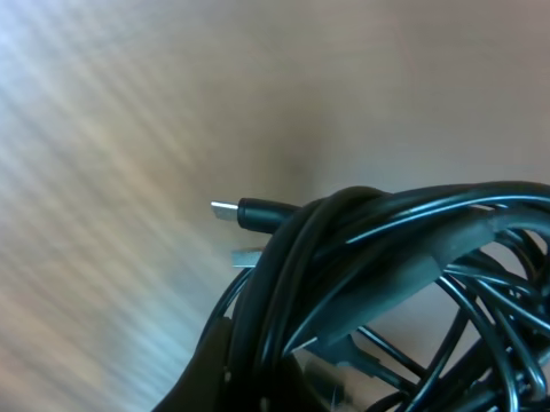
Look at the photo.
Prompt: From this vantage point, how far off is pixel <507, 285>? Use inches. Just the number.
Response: 3.9

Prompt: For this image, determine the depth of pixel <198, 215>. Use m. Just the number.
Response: 0.140

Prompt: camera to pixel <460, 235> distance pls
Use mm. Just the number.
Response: 87

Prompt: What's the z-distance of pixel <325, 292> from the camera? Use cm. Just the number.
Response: 8.6

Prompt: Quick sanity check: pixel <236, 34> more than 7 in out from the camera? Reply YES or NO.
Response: NO

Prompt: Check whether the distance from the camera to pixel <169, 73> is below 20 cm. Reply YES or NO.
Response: YES

